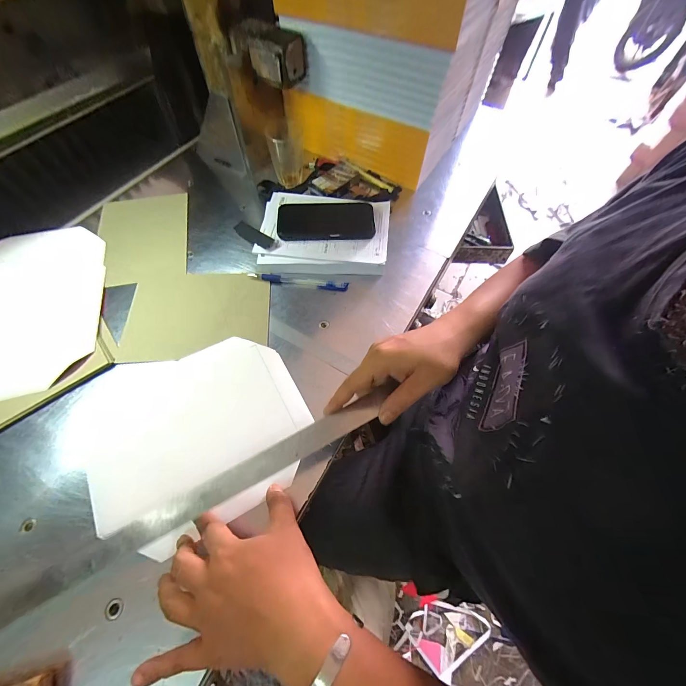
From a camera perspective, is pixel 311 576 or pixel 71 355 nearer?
pixel 311 576

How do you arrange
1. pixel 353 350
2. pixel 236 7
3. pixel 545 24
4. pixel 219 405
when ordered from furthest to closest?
1. pixel 545 24
2. pixel 236 7
3. pixel 353 350
4. pixel 219 405

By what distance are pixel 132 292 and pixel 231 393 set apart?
243 millimetres

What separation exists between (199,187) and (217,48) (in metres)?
0.298

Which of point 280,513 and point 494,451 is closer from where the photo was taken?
point 494,451

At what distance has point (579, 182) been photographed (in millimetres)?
1633

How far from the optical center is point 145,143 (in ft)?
2.116

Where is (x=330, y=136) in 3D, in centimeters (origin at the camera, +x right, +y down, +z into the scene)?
(-2.5, -40.4, 60.2)

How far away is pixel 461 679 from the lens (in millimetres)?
852

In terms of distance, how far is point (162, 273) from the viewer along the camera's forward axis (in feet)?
1.640

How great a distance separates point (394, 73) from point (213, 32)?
0.985 ft

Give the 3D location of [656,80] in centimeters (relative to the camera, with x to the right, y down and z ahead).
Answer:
(175.0, -146.7, 172.0)

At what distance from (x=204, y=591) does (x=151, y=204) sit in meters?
0.605

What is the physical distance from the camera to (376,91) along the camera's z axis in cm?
50.2

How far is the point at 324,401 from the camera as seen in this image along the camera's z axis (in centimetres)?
40.5

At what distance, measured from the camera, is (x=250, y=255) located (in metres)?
0.521

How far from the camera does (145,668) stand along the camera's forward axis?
0.250 m

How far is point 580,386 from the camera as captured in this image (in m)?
0.180

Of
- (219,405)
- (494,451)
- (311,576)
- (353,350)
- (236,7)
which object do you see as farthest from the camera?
(236,7)

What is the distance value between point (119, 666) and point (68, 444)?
0.758 feet

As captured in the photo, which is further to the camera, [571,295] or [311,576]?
[311,576]

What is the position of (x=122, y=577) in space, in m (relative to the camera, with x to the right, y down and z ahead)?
(-0.225, 0.239, 0.314)

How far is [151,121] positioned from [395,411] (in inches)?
28.77
